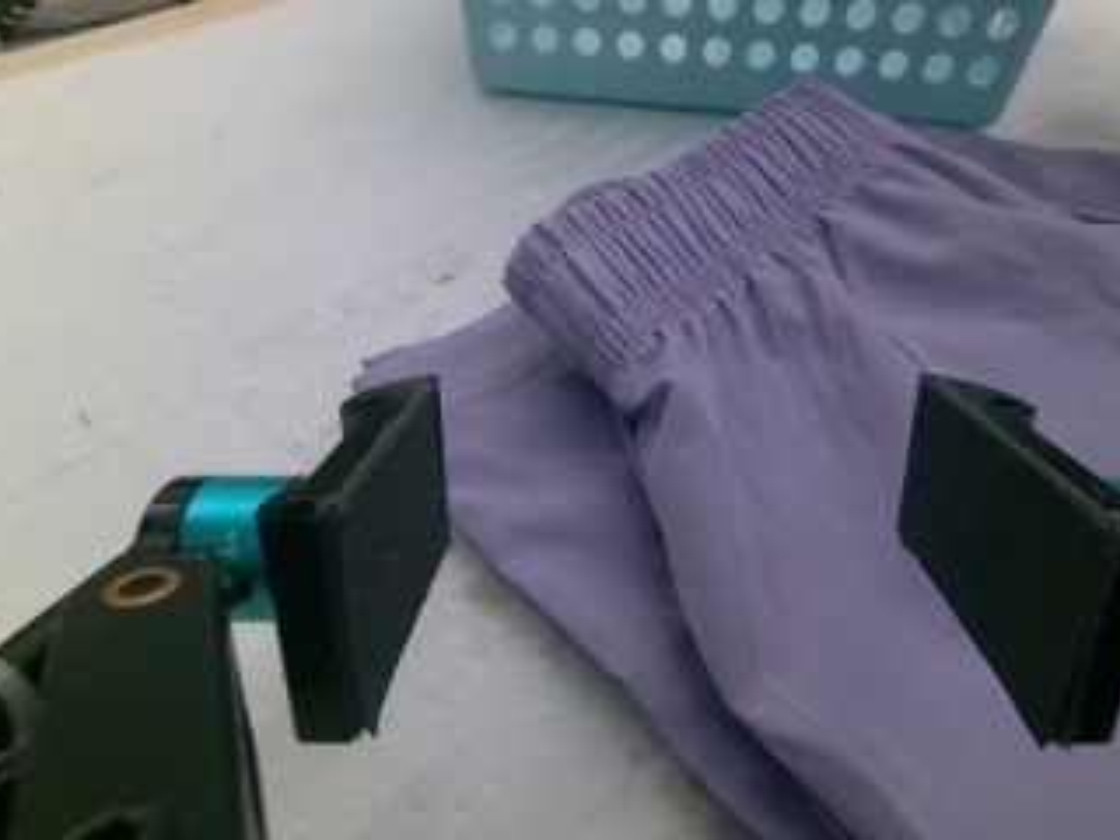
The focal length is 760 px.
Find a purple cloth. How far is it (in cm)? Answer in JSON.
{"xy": [901, 267], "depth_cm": 19.2}
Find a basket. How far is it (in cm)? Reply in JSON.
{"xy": [925, 57], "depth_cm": 26.0}
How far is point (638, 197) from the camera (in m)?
0.19
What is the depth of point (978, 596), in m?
0.09
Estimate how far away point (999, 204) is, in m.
0.20
